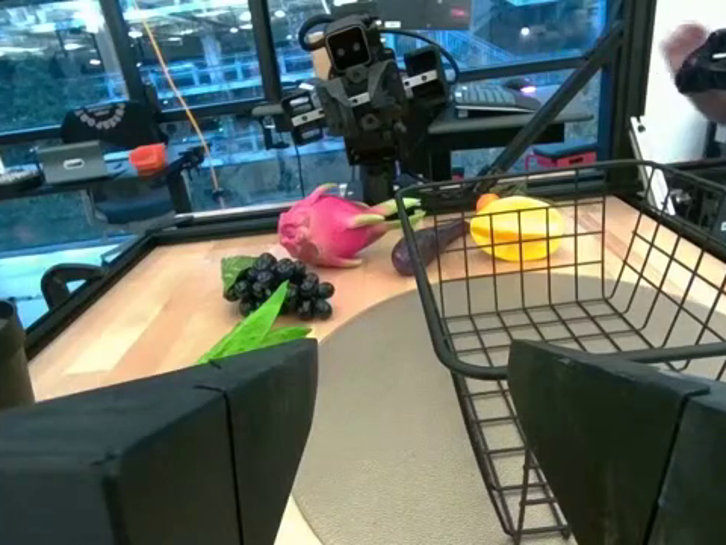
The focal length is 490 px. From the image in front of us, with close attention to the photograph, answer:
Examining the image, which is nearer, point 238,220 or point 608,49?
point 608,49

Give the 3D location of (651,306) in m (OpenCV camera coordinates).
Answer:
(0.293, 0.035, 0.489)

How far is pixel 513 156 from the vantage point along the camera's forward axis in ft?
2.670

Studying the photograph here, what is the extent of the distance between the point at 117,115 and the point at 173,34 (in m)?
0.548

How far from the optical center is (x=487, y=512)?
297 mm

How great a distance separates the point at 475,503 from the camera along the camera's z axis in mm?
305

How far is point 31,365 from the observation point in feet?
1.792

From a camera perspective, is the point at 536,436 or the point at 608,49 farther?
the point at 608,49

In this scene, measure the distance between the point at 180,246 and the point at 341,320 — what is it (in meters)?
0.522

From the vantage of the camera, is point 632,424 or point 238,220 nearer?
point 632,424

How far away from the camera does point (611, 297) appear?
51.6 cm

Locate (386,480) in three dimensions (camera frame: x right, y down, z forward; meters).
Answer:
(0.016, 0.142, 0.332)

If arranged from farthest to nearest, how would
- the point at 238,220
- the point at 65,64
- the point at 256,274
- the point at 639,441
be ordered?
the point at 65,64, the point at 238,220, the point at 256,274, the point at 639,441

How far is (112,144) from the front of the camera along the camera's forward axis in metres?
2.595

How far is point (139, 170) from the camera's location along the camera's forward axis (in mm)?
2498

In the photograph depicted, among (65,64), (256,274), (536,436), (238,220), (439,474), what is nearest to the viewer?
(536,436)

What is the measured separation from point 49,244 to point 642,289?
11.084 ft

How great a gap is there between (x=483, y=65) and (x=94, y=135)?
6.865ft

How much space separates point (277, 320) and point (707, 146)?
773 mm

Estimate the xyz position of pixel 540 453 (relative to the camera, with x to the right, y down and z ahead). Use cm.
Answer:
(3.5, 3.5, 9.5)

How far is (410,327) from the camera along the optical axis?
52.7cm

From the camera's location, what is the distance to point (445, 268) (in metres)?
0.641

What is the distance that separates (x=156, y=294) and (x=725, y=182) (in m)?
0.859
